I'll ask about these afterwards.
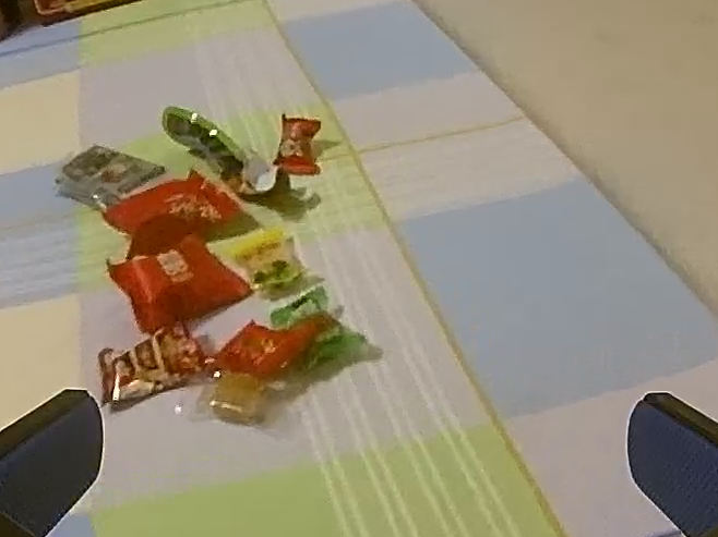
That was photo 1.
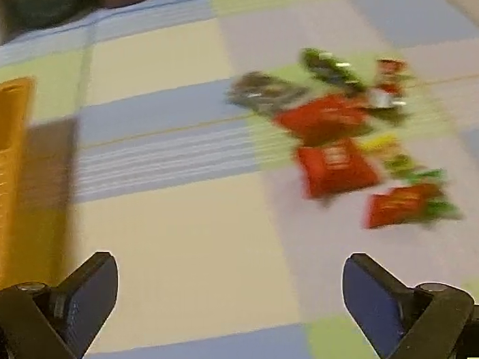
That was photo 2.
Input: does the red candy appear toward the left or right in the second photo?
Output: right
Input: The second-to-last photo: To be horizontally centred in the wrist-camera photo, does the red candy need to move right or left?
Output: right
